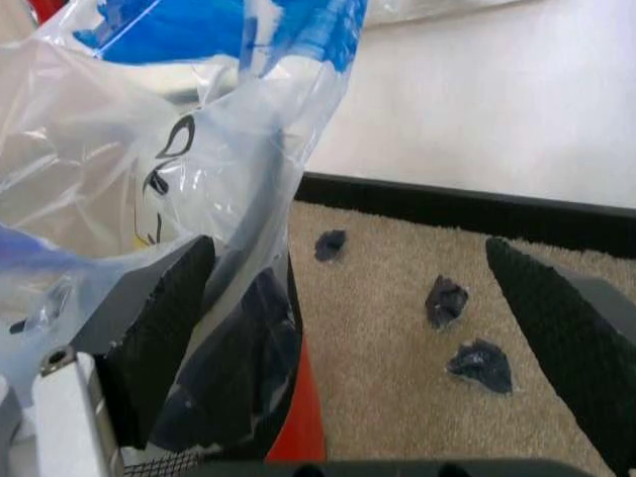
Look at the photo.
Operator: Give the range difference of the point at <407, 96> relative to the point at <582, 340>. In m, please. Use a full sentence.
Robot: How much farther the point at <407, 96> is than the point at <582, 340> from the camera: 0.354 meters.
Operator: Depth of the point at <426, 103> from the viewer, in m? Use a full sentence.
Robot: In this image, the depth of the point at <426, 103> is roughly 0.422 meters.
Operator: Depth reading at the point at <425, 232>, in m? Use a full sentence.
Robot: Looking through the camera, the point at <425, 232> is about 0.489 meters away.
Operator: Give me the difference in range between the point at <447, 49> and the point at <549, 39>, the first being farther. In m, please. Answer in a sentence.
Robot: The depth of the point at <447, 49> minus the depth of the point at <549, 39> comes out to 0.054 meters.
Operator: Next, the distance between the point at <425, 232> and the point at <407, 96>. In m, please. Use a full sentence.
Robot: The 3D distance between the point at <425, 232> and the point at <407, 96> comes to 0.151 meters.
